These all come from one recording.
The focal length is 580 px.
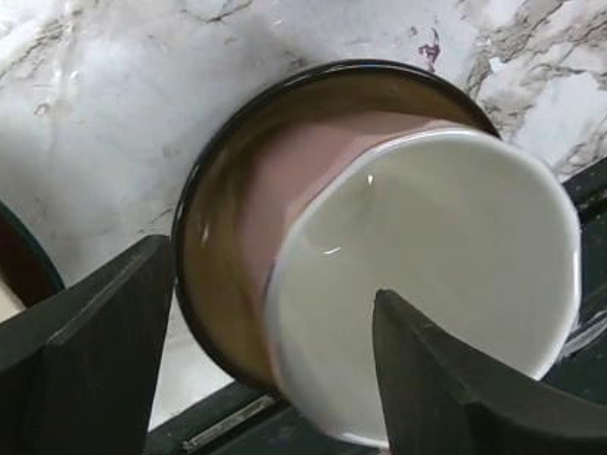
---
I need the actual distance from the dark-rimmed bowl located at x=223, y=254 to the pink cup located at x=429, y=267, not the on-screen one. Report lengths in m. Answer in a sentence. They're about 0.068 m apart.
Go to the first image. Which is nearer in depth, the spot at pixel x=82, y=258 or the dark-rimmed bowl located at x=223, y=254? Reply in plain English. The dark-rimmed bowl located at x=223, y=254, by the look of it.
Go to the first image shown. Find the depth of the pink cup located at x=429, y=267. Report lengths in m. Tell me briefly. Somewhere near 0.189 m.
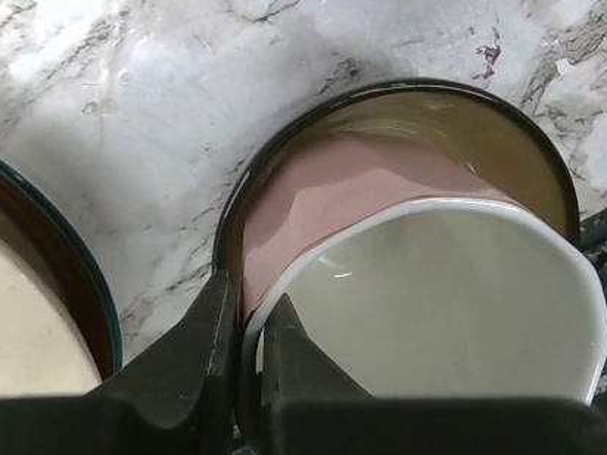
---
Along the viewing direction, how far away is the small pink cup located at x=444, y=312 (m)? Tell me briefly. Roughly 0.175 m.
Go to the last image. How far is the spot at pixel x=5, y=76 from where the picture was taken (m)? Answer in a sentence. The depth is 0.211 m.
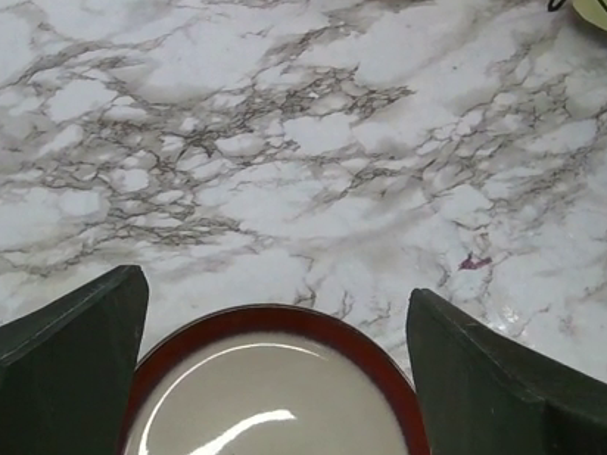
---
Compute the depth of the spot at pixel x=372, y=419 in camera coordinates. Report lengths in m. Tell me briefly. 0.355 m.
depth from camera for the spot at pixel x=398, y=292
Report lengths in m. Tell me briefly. Around 0.428 m.
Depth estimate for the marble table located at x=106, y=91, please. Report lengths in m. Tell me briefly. Estimated at 0.493 m.
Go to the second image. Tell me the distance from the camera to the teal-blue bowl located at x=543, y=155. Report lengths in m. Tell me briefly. 0.184 m.
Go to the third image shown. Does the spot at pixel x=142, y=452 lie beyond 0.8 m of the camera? Nope
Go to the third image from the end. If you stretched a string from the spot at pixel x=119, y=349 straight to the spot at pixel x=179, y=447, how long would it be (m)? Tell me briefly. About 0.194 m apart.
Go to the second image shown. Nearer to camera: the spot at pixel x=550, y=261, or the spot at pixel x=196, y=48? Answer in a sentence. That would be the spot at pixel x=550, y=261.
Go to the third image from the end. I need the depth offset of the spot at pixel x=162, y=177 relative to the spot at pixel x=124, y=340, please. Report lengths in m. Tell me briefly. by 0.121 m
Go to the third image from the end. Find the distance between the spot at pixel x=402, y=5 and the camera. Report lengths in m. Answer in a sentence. It's roughly 0.240 m from the lens.
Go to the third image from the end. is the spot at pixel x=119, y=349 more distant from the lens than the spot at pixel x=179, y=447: Nope
